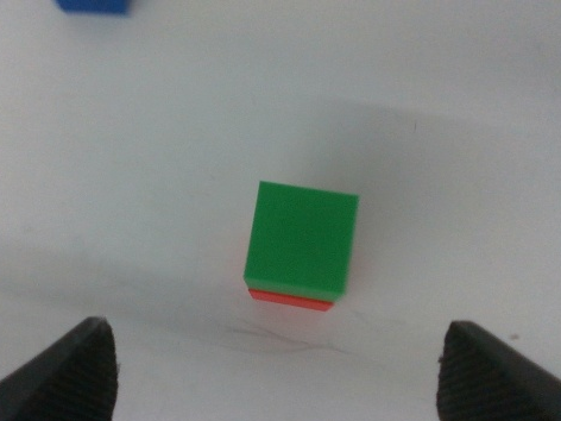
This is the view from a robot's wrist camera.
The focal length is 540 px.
How far past the fingertips, in the pointing direction, is the green cube (cm)? Return JSON.
Answer: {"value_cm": 14.9}
quick check: the green cube left or right of the tool tip
Return JSON.
Answer: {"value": "right"}
